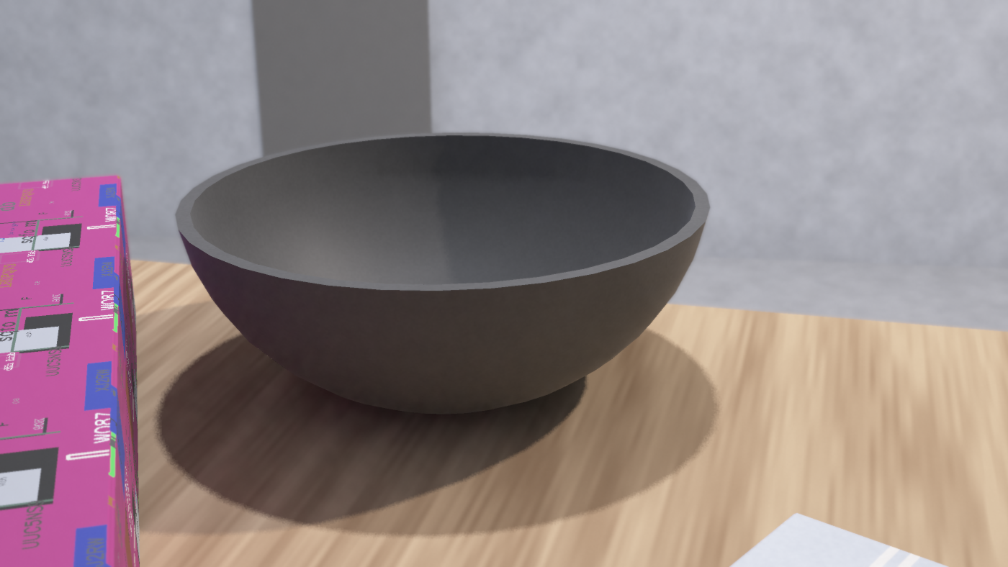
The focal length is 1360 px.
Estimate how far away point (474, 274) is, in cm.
32.6
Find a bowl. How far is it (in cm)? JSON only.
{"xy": [443, 237], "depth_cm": 33.1}
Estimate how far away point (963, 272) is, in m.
2.58
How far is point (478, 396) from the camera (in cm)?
25.6
